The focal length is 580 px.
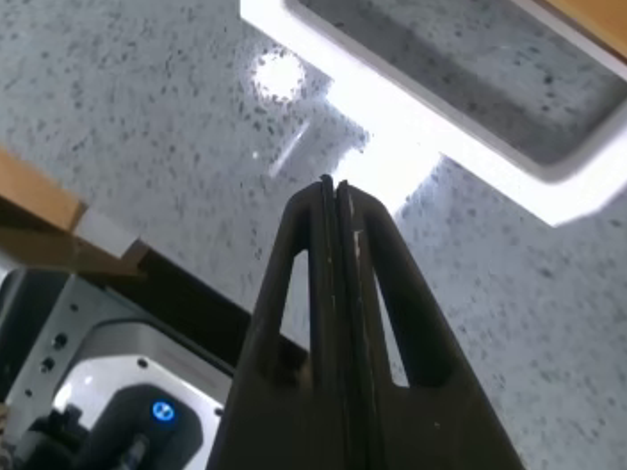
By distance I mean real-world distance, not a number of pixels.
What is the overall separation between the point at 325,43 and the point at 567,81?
92 millimetres

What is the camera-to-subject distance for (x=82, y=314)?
0.385 meters

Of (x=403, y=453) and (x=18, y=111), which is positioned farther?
(x=18, y=111)

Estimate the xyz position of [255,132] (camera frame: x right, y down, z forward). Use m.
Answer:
(-0.025, -0.044, 0.250)

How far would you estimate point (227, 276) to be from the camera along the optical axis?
28.9 centimetres

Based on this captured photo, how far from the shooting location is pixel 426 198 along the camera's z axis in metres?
0.248

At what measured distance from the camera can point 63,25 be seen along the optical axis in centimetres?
24.5

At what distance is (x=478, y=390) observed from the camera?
0.261ft

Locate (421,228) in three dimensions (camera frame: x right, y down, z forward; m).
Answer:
(0.047, -0.003, 0.255)

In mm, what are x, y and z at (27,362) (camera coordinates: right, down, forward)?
(-204, 91, 404)

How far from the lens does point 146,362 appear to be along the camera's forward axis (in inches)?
14.69

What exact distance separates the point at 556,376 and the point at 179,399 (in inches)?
9.18

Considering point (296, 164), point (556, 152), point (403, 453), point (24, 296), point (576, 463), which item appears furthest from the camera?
point (24, 296)

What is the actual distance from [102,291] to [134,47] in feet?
0.616

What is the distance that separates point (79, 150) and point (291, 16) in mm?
135

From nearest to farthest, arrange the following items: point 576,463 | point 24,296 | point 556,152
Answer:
point 556,152
point 576,463
point 24,296

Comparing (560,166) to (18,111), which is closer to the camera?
(560,166)

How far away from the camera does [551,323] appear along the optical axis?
26.3 cm

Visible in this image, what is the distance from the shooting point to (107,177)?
0.276 metres

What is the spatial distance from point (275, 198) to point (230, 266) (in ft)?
0.150

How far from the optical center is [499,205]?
24.3 centimetres

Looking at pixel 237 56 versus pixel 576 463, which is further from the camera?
pixel 576 463
